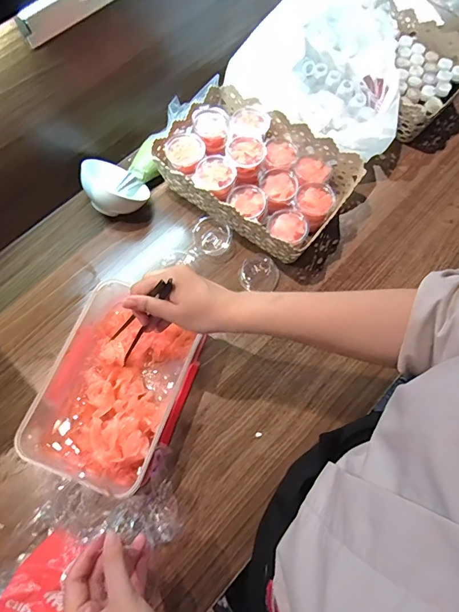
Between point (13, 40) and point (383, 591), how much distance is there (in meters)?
0.612

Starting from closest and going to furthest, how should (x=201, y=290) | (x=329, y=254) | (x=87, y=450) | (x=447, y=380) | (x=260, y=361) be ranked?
(x=447, y=380) → (x=201, y=290) → (x=87, y=450) → (x=260, y=361) → (x=329, y=254)

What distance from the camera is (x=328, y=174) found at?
65.4cm

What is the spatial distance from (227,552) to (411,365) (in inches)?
13.15

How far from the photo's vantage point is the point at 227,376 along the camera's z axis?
1.938 ft

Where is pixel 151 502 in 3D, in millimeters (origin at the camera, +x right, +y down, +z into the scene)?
(-102, 256, 532)

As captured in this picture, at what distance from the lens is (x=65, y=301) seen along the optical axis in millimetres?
645

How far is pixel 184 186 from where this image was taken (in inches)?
25.79

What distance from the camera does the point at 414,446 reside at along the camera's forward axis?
0.234 m

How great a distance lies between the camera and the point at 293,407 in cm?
58.2

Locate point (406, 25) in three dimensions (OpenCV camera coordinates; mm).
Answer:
(328, -520, 757)

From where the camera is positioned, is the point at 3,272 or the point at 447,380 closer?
the point at 447,380

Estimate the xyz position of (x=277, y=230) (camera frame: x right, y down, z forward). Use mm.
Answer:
(73, -115, 622)

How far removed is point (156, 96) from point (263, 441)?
604 mm

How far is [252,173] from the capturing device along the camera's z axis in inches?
25.77

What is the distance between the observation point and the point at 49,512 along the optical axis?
49.0cm

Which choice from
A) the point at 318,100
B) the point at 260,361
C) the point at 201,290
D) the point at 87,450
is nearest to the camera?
the point at 201,290

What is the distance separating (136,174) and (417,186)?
1.586ft

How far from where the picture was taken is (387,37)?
0.708m

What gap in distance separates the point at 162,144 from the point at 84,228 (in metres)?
0.187

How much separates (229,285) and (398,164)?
0.383 metres

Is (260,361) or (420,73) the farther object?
(420,73)

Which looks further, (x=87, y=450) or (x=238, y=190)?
(x=238, y=190)
